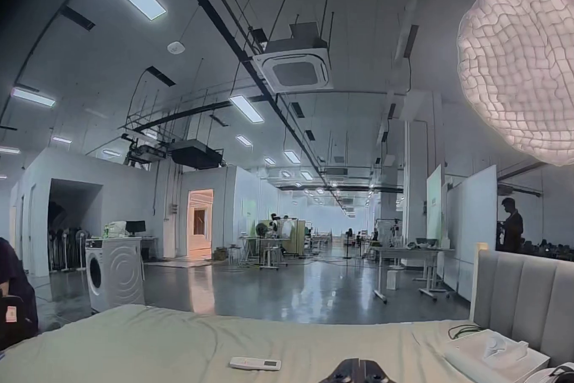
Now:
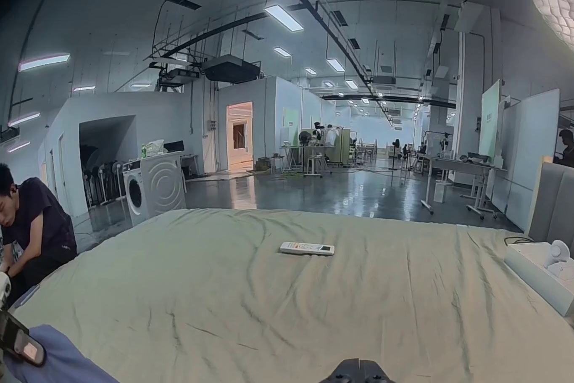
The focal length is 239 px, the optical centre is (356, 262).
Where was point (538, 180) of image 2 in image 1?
[476, 268]
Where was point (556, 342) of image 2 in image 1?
out of view
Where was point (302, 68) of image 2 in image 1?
[261, 157]
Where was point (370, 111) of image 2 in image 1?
[325, 200]
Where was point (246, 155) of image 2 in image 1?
[205, 242]
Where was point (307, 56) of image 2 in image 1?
[266, 146]
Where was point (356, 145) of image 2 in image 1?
[311, 234]
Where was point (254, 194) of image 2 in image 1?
[212, 285]
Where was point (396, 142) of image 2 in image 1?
[349, 231]
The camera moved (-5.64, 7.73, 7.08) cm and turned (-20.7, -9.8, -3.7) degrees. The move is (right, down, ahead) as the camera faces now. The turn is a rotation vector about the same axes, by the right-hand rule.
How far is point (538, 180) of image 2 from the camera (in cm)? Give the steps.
Same point in image 1: (476, 268)
Lens distortion: too large to triangulate
Depth by eye ≈ 83.3 cm
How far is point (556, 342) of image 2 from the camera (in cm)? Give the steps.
Same point in image 1: out of view, so can't triangulate
Depth by eye ≈ 36.2 cm
